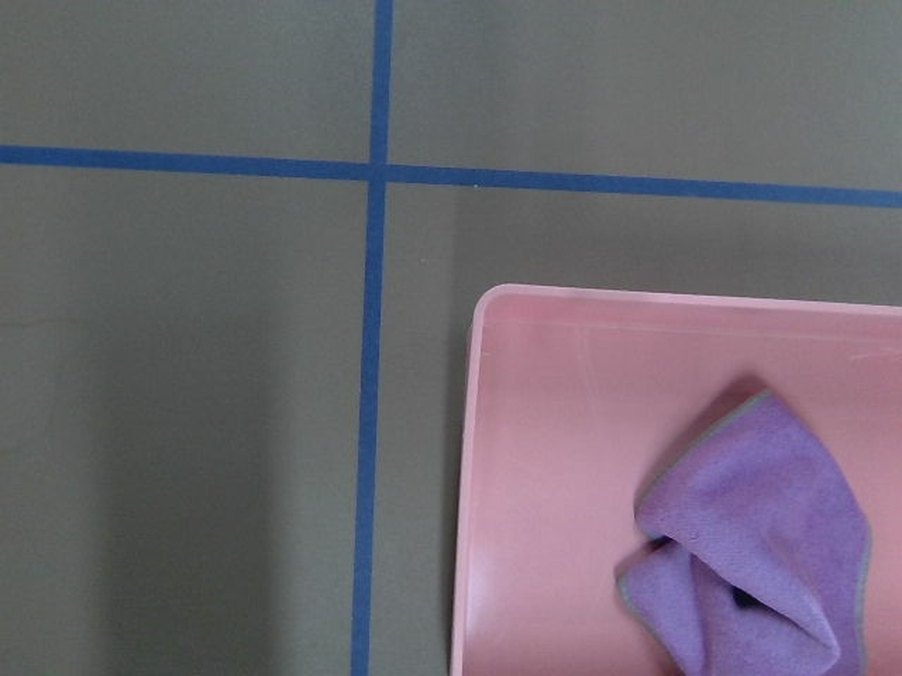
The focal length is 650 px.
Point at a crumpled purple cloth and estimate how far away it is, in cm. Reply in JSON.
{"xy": [756, 542], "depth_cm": 32.2}
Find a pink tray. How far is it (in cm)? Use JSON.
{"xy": [536, 421], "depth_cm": 37.5}
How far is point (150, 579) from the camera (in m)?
0.36
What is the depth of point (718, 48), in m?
0.39
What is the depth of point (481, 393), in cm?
37.2
